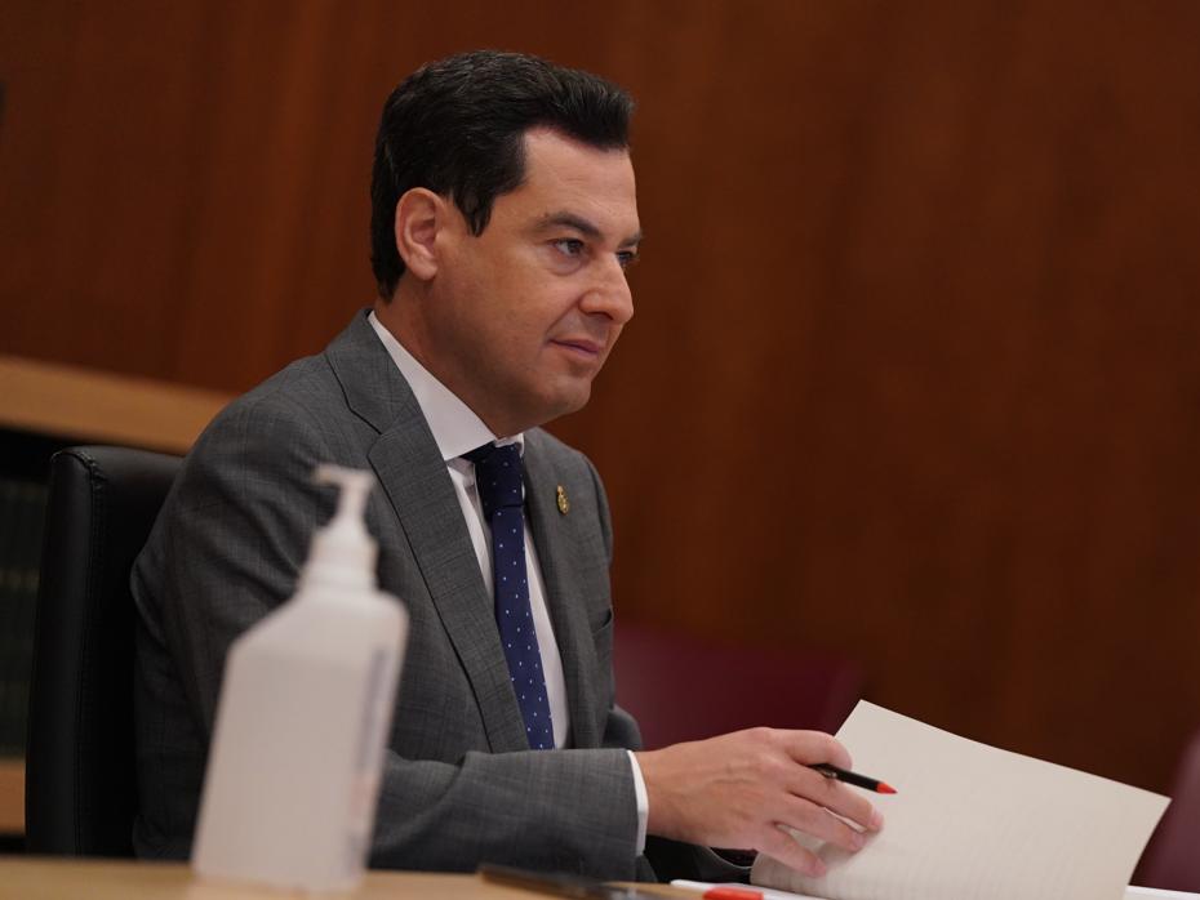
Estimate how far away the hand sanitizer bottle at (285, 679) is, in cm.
441.6
